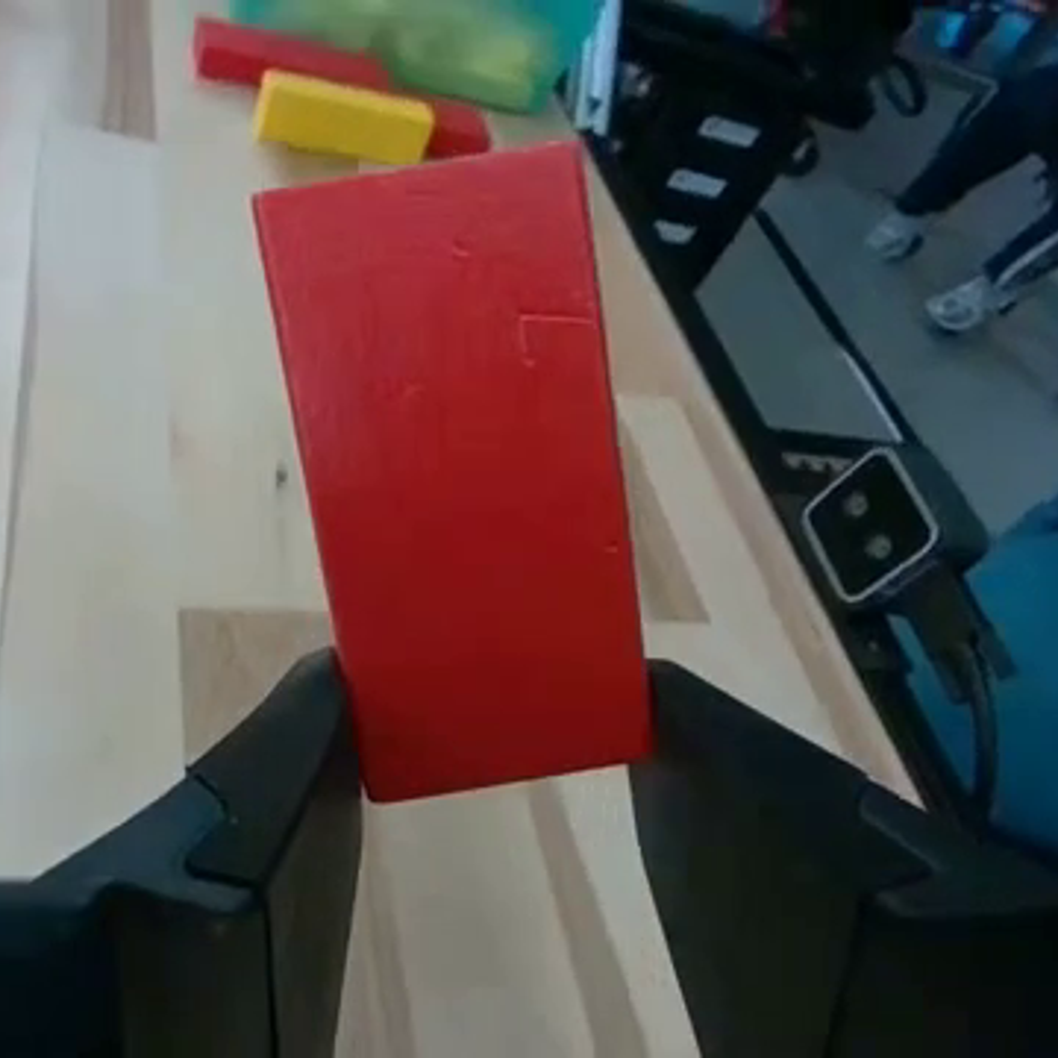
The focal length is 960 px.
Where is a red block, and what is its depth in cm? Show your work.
Location: (427, 263)
Opposite edges: (414, 170), (517, 776)
Apparent span = √((517 − 414)² + (776 − 170)²) = 615 px
Real span ≈ 5.7 cm
Distance from the camera = focal length × real span / apparent span = 960 × 5.7 / 615 = 8.9 cm
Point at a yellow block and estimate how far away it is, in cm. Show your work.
Location: (318, 116)
Opposite edges: (260, 103), (427, 139)
Apparent span = √((427 − 260)² + (139 − 103)²) = 171 px
Real span ≈ 7.5 cm
Distance from the camera = focal length × real span / apparent span = 960 × 7.5 / 171 = 42.1 cm
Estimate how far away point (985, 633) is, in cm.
30.2
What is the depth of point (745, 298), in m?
2.200
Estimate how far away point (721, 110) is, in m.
0.643
